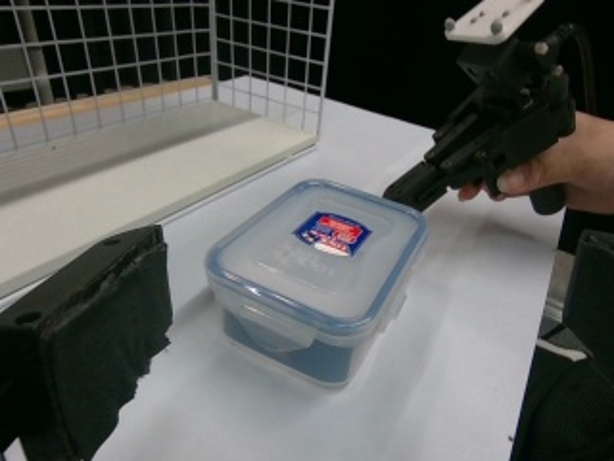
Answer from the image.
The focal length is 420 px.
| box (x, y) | (319, 275) |
